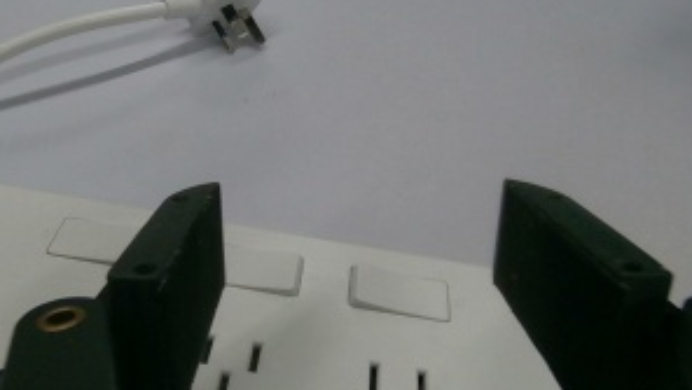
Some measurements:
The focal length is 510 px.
I want to know how far the spot at <410, 202> is from the camera. Answer: Depth: 0.209 meters.
Depth-wise, which is further back, the spot at <627, 50> or the spot at <457, 337>? Answer: The spot at <627, 50> is the farther one.
Which one is more distant from the lens: the spot at <590, 162> or the spot at <354, 36>? Answer: The spot at <354, 36> lies farther out.
How far from the camera would you say the spot at <487, 22> is? Answer: Roughly 0.321 meters from the viewpoint.
How much distance separates the camera from the spot at <501, 265>? Answer: 0.108 meters from the camera.
Distance of the spot at <501, 265> relative to the spot at <487, 22>? Answer: Best guess: 0.251 meters.
